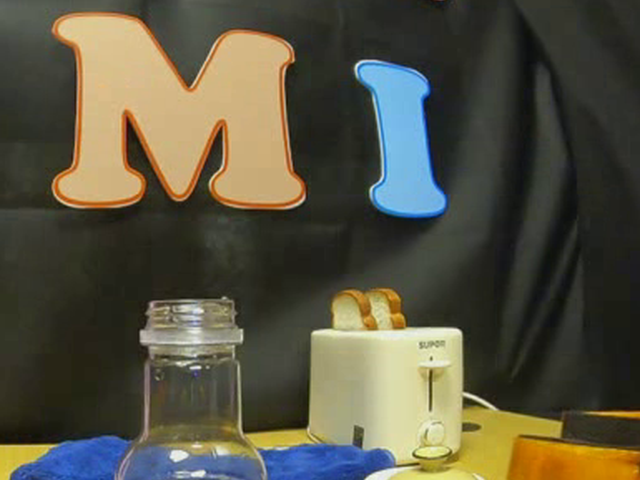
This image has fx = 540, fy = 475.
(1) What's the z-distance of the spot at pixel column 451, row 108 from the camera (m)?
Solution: I'd say 0.948 m.
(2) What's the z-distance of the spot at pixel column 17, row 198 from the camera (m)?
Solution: I'd say 0.586 m.
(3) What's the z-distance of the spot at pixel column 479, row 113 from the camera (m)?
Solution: I'd say 0.979 m.
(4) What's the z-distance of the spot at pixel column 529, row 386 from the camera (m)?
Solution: I'd say 0.928 m.
